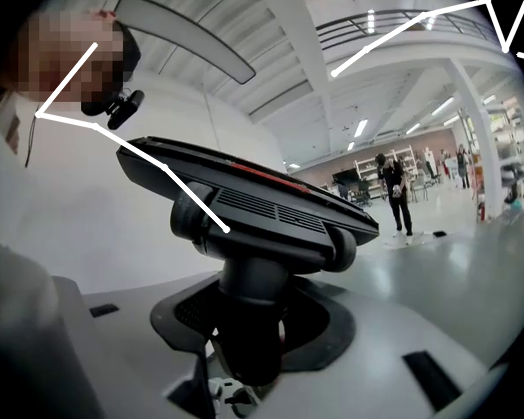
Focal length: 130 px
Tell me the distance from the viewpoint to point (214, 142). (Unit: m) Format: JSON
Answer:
{"estimate_m": 1.21}
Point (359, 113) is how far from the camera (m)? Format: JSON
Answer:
{"estimate_m": 2.55}
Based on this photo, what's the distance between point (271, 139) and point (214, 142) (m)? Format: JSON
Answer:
{"estimate_m": 1.88}
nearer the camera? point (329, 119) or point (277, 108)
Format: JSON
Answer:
{"estimate": "point (277, 108)"}
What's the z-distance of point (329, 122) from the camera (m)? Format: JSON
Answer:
{"estimate_m": 2.76}
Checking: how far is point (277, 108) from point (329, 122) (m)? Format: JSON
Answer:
{"estimate_m": 1.83}
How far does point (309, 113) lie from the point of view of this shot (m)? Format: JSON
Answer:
{"estimate_m": 2.36}
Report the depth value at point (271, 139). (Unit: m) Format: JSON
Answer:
{"estimate_m": 2.73}
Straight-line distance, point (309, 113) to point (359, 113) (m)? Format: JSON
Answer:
{"estimate_m": 1.61}
